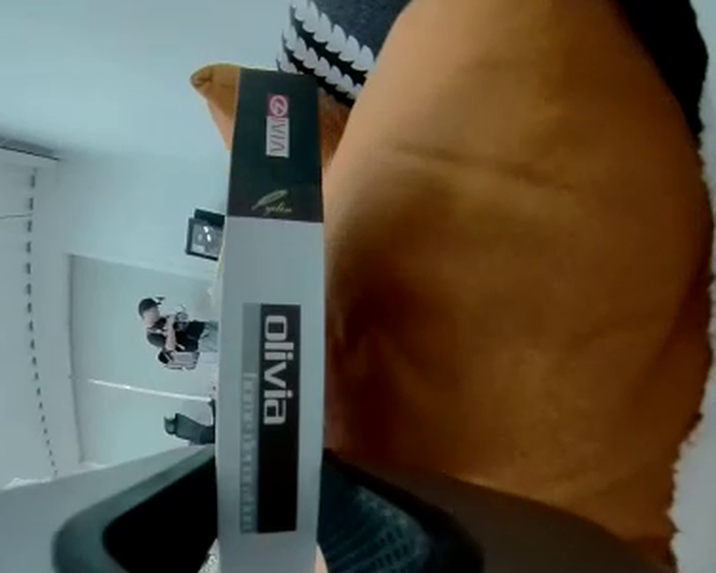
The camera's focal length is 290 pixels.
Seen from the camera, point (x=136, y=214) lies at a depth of 2.26 m.
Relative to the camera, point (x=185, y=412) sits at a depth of 3.15 m.
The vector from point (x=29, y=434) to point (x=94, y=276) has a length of 2.27 m.
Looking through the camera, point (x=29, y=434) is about 1.73 m away.
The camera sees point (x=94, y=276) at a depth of 2.32 m.
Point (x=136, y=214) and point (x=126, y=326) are 1.36 m apart.
